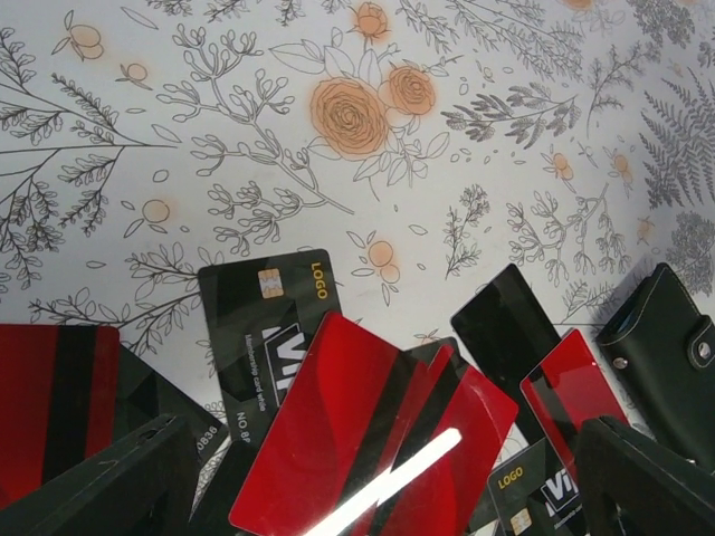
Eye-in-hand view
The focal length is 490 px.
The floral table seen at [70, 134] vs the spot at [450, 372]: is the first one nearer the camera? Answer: yes
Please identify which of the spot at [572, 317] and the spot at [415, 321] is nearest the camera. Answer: the spot at [415, 321]
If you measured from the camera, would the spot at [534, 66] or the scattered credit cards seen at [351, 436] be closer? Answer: the scattered credit cards seen at [351, 436]
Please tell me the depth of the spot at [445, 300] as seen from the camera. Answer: 228 mm
